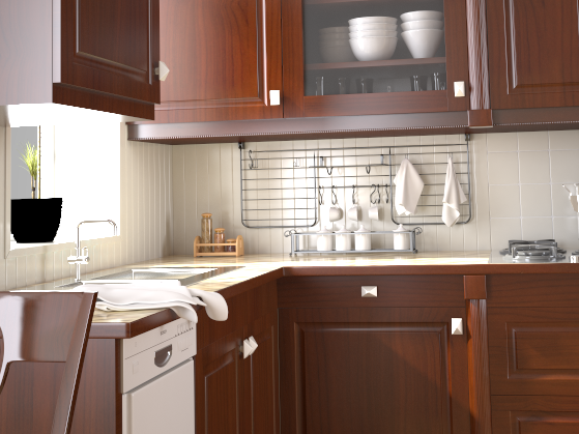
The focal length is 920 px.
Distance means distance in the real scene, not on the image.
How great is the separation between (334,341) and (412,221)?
28.0 inches

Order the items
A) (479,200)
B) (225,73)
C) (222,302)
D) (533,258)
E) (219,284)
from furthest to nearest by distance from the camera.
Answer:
1. (479,200)
2. (225,73)
3. (533,258)
4. (219,284)
5. (222,302)

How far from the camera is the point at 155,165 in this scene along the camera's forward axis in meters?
3.60

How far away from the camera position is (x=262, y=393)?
289 cm

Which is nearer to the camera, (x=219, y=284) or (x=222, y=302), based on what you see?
(x=222, y=302)

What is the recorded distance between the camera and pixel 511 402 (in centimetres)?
292

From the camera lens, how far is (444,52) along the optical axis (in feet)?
9.99

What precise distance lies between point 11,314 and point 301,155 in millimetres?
2443

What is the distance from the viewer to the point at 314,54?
3154 millimetres

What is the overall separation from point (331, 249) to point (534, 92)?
100cm

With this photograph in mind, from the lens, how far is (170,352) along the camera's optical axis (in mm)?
2150

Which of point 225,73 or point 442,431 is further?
point 225,73

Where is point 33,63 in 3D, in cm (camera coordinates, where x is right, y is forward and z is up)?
(-53, 192, 32)

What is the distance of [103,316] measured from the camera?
1963mm

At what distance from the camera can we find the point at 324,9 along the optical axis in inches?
124

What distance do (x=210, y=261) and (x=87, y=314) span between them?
7.01ft

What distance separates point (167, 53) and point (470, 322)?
141 centimetres

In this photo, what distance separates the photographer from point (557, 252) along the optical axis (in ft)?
10.4

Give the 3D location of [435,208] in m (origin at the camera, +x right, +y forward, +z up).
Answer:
(0.56, 3.53, 0.03)

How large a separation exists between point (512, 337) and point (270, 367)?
0.77m

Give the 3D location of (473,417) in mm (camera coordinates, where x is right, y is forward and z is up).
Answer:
(578, 2928, -623)

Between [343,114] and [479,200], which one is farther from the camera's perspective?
[479,200]

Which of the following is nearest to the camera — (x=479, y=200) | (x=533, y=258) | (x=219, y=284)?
(x=219, y=284)
